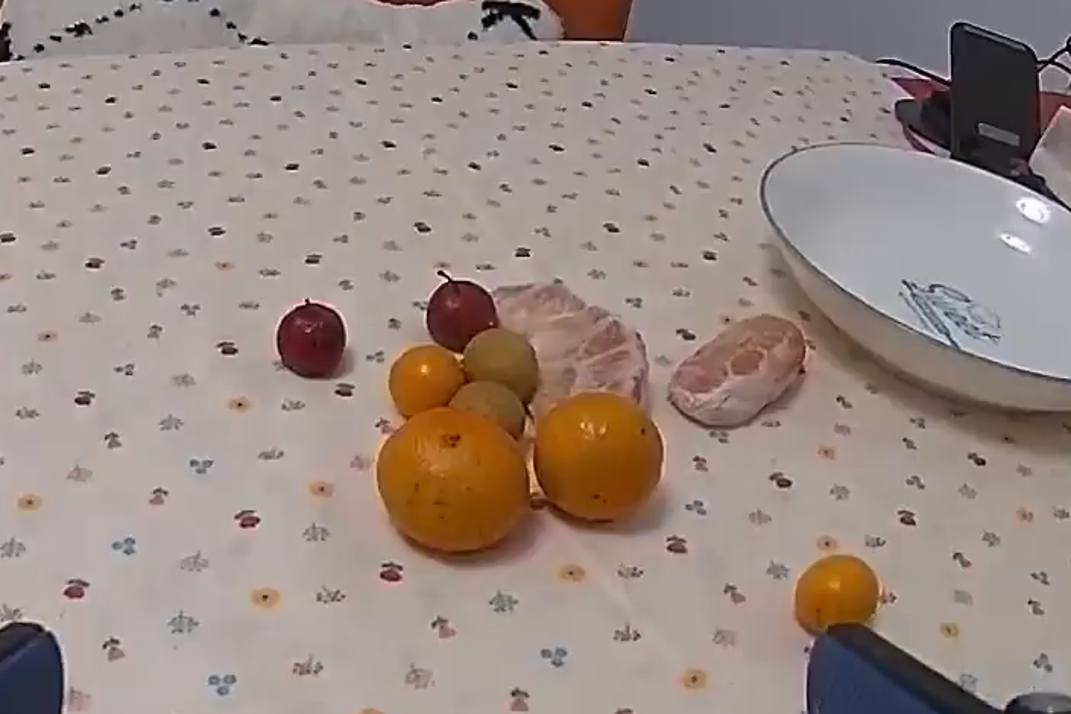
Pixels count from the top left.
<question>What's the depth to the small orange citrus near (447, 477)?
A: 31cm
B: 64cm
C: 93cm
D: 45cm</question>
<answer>A</answer>
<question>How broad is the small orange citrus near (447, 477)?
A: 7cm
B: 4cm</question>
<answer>B</answer>
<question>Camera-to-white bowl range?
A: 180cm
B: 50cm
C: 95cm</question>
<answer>B</answer>
